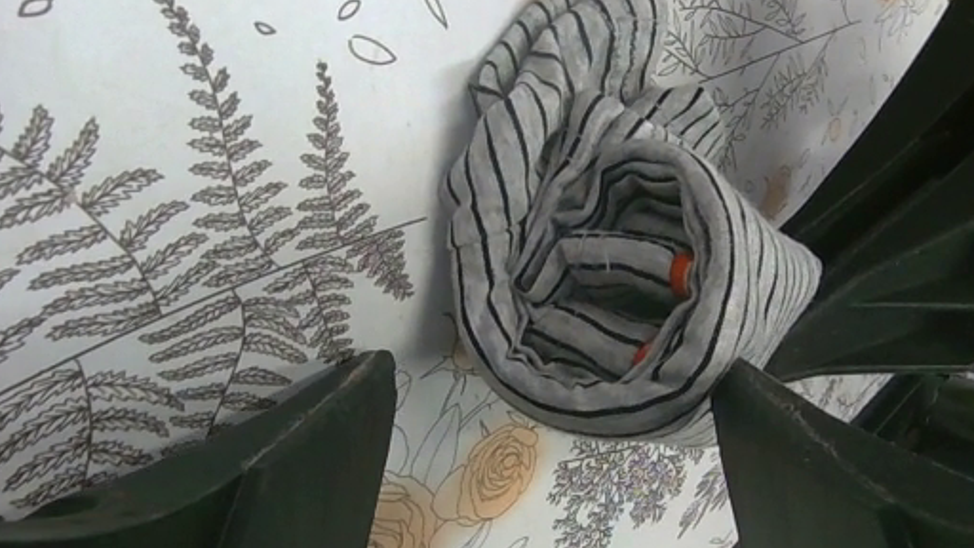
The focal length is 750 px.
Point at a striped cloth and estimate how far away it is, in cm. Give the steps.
Location: (617, 273)
Edge pixels: (458, 313), (713, 166)
Apparent size = √((713 - 458)² + (313 - 166)²) = 294 px
Actual size ≈ 5.7 cm
Depth = focal length × actual size / apparent size = 750 × 5.7 / 294 = 14.5 cm
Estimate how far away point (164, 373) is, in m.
0.12
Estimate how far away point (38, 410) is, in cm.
10.8
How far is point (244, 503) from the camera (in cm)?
8.1
